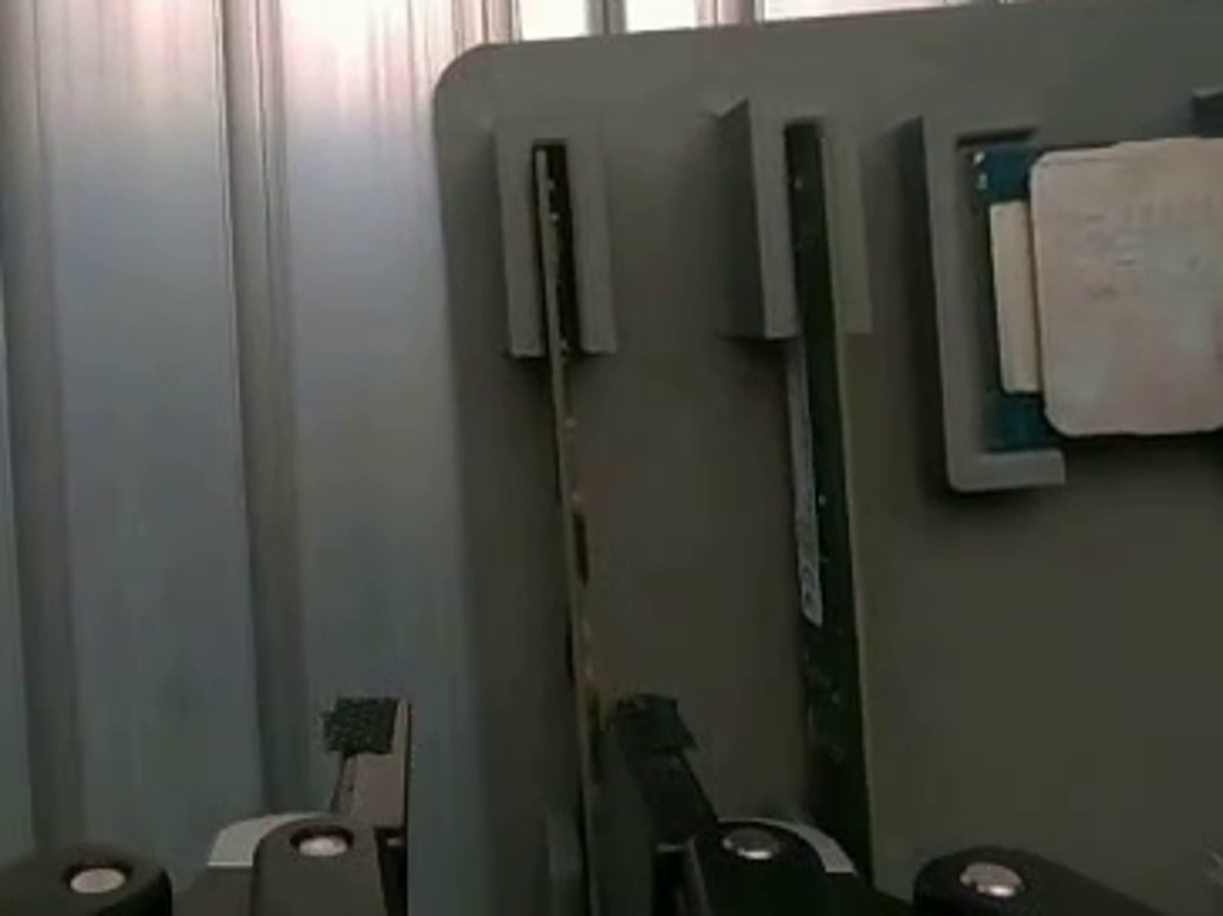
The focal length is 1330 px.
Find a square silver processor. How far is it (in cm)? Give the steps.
Position in the image: (1174, 250)
Edge pixels: (1152, 143), (1169, 432)
Span in pixels = √((1169 - 1152)² + (432 - 143)²) = 289 px
True span ≈ 4.3 cm
Distance from the camera = focal length × true span / span in pixels = 1330 × 4.3 / 289 = 19.8 cm
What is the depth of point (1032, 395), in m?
0.199
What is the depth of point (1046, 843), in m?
0.210
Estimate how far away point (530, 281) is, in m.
0.193
